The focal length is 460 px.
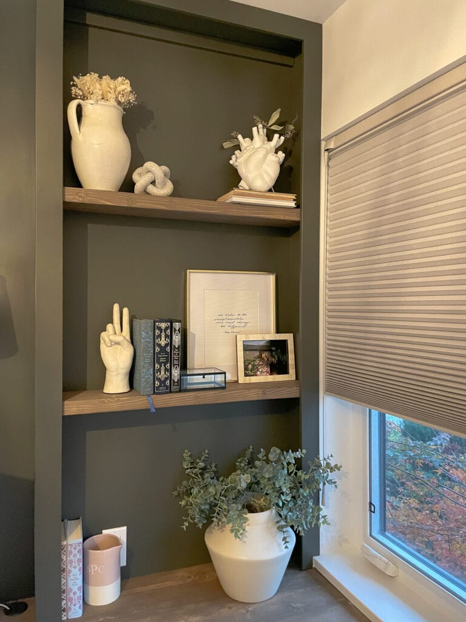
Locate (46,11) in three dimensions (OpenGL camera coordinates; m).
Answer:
(-0.54, 0.87, -1.34)

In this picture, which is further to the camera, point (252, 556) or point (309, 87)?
point (309, 87)

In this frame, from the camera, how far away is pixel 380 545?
5.16 ft

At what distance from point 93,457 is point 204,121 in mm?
1260

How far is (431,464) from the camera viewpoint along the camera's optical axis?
1.40m

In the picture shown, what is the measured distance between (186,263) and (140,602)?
3.69 ft

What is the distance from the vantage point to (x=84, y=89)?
142 centimetres

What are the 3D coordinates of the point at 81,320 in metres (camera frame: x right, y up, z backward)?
(-0.51, -0.03, -1.55)

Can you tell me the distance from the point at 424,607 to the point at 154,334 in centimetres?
115

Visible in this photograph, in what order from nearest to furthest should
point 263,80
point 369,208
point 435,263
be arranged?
1. point 435,263
2. point 369,208
3. point 263,80

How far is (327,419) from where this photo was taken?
1709 mm

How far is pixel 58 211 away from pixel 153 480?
0.97m

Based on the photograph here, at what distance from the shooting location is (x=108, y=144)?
140 centimetres

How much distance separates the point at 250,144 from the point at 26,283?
895mm

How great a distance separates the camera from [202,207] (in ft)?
4.97

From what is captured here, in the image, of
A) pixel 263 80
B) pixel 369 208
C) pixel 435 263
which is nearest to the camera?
pixel 435 263

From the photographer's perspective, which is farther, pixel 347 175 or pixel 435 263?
pixel 347 175

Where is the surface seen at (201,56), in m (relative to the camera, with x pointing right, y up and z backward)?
(-0.12, 0.93, -1.69)

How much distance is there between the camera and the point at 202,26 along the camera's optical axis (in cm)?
161

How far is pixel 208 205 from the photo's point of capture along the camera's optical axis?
152cm

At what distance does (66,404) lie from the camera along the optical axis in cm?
136

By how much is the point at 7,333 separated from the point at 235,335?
77 cm
